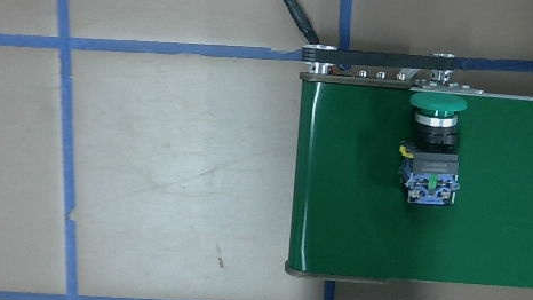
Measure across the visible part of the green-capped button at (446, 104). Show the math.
Real size ~ 3.8 cm
Edge pixels: (411, 104), (466, 104)
Apparent size = 466 - 411 = 55 px
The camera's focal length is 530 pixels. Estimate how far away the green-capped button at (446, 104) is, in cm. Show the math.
Depth = focal length * real size / apparent size = 530 * 3.8 / 55 = 36.6 cm
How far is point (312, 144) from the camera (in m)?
0.40
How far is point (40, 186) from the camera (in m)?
0.48
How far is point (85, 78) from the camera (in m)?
0.46
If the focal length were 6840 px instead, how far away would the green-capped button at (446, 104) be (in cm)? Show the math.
Depth = focal length * real size / apparent size = 6840 * 3.8 / 55 = 472.6 cm
